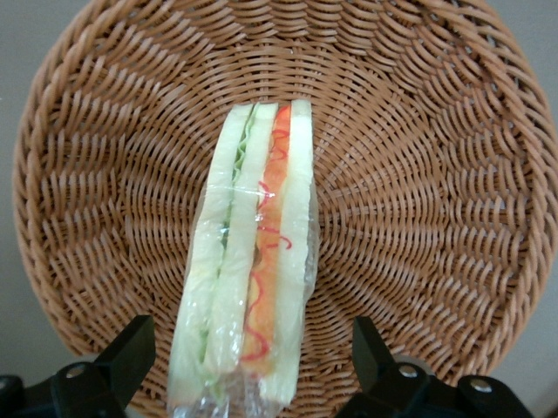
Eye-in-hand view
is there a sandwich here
Yes.
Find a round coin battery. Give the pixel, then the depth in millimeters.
I can't answer that: there isn't a round coin battery in the photo.
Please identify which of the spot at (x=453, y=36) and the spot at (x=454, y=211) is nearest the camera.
In the depth comparison of the spot at (x=453, y=36) and the spot at (x=454, y=211), the closer one is the spot at (x=453, y=36).
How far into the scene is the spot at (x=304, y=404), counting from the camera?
The estimated depth of the spot at (x=304, y=404) from the camera is 228 mm.
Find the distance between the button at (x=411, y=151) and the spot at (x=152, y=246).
I don't see the button anywhere in the frame.
